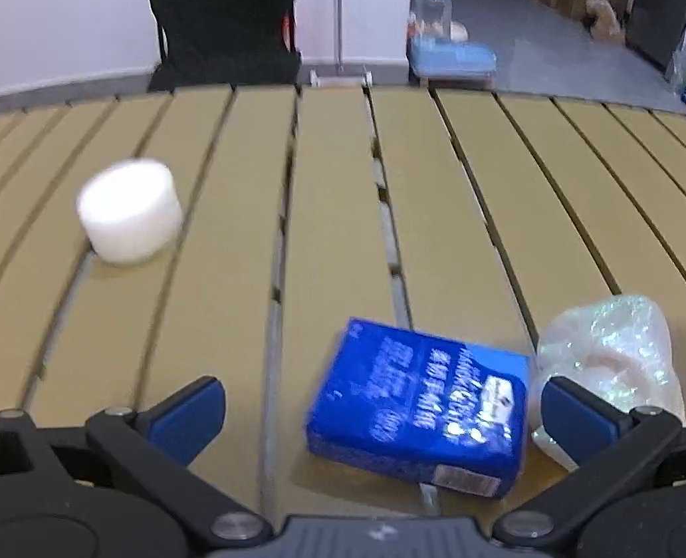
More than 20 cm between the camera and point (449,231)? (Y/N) Y.
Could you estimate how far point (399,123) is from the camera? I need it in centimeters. 38.1 cm.
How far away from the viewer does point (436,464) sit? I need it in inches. 6.2 in.
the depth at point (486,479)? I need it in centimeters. 15.4 cm.
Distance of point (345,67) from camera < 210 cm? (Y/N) Y.
